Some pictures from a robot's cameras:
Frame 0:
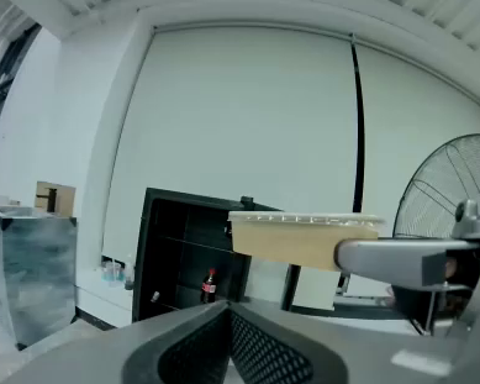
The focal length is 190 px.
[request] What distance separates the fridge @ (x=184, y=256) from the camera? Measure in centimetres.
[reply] 86.0
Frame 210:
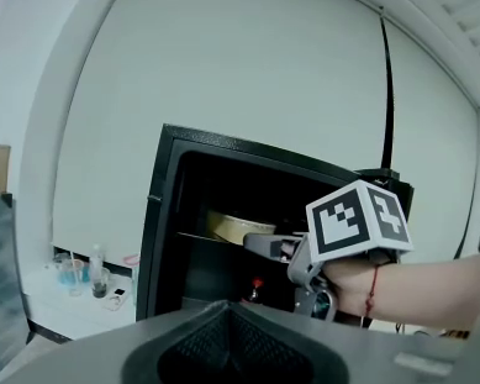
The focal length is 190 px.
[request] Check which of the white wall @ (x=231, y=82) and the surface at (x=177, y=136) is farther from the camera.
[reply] white wall @ (x=231, y=82)
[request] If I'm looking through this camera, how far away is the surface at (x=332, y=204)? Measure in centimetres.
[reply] 17.9
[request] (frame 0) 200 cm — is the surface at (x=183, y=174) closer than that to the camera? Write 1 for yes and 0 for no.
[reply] 1
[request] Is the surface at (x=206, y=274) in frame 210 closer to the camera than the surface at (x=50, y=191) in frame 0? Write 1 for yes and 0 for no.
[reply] 1
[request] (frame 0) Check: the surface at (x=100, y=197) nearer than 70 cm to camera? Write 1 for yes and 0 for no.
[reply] 0
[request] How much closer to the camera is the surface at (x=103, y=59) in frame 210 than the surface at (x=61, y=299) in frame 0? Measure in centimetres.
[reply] 10.5
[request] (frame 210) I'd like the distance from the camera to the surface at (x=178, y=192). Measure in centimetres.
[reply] 28.9
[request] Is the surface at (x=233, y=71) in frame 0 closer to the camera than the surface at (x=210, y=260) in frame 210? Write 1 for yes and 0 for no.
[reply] 0
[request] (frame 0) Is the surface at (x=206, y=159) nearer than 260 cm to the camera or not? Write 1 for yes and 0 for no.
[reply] 1
